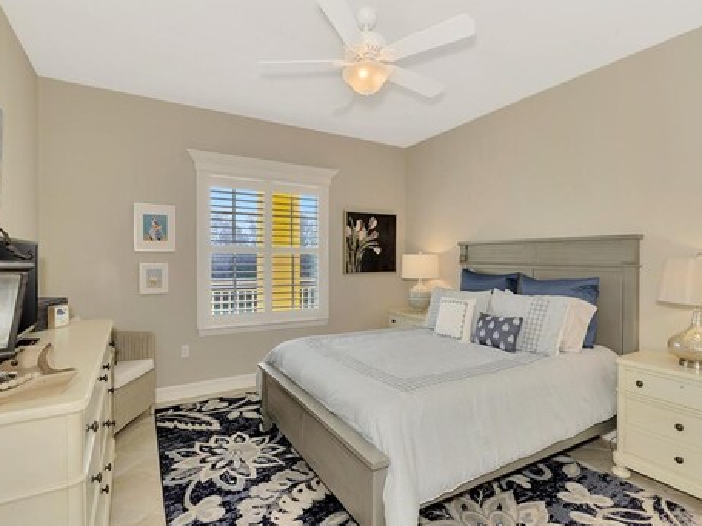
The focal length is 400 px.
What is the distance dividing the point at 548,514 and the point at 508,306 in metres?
1.32

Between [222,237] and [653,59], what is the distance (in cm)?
371

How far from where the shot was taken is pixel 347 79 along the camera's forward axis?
2077mm

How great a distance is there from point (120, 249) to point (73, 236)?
0.36 m

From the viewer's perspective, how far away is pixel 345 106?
369 cm

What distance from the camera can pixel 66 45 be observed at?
267 centimetres

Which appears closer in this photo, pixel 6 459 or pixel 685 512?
pixel 6 459

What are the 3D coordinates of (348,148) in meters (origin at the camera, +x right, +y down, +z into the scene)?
(-0.03, -1.34, 4.58)

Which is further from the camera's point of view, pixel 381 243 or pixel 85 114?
pixel 381 243

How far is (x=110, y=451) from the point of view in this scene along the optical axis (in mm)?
2267

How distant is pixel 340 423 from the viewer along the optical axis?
2.02 meters

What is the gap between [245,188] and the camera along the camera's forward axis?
3996mm

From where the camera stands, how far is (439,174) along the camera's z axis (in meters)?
4.52

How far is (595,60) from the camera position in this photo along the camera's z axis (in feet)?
9.29

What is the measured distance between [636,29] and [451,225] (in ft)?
7.52

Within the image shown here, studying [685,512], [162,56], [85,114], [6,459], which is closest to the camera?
[6,459]

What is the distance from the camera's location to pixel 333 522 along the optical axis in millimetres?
2022

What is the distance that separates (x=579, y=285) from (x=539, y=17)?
1828 mm

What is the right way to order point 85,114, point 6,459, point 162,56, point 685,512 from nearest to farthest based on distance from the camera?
point 6,459, point 685,512, point 162,56, point 85,114

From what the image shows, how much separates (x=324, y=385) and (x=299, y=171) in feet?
8.63

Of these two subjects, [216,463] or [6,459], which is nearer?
[6,459]

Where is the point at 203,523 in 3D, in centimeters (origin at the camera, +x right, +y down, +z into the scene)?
(-73, 130, 201)

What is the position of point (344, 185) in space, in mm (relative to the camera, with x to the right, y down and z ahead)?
(-80, -900, 4560)
